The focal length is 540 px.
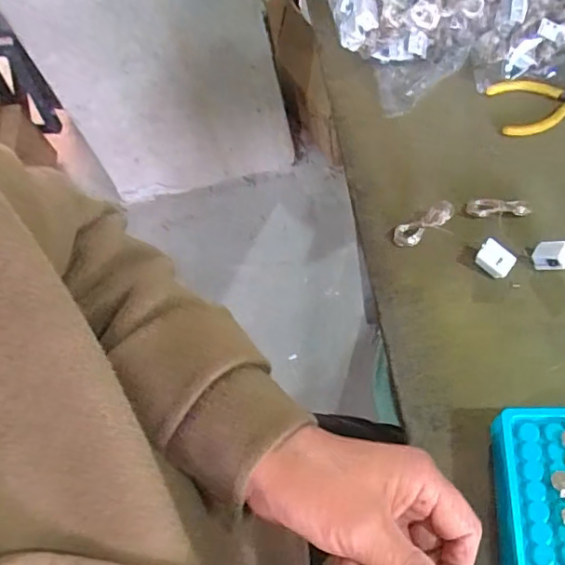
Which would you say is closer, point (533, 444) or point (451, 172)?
point (533, 444)

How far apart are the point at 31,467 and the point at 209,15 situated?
1025 mm

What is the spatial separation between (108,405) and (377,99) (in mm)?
379

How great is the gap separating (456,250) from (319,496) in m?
0.233

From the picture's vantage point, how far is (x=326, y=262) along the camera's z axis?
4.118 ft

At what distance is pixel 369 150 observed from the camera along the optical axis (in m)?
0.483

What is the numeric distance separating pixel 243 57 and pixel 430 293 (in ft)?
2.985

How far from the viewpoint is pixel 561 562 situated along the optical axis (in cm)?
25.8

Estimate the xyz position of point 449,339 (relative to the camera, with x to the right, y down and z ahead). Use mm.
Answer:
(123, 42, 373)

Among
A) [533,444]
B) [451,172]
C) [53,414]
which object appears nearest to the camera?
[53,414]

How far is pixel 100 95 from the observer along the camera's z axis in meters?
1.179

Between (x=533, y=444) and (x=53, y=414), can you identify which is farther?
(x=533, y=444)

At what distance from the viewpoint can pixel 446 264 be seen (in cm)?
40.1

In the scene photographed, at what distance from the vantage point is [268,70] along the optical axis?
1196 millimetres

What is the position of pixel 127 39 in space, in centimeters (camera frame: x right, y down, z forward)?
(-26.1, -43.4, 109.4)

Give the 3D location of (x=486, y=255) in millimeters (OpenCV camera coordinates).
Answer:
(154, -19, 382)

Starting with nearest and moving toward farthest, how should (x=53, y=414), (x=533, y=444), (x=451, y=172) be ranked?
(x=53, y=414) → (x=533, y=444) → (x=451, y=172)

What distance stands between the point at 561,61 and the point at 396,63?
0.486 feet

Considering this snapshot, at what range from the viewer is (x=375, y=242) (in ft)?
1.401

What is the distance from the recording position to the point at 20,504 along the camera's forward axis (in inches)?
8.79

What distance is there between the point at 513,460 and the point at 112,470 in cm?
21.6

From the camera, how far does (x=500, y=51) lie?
47.7cm
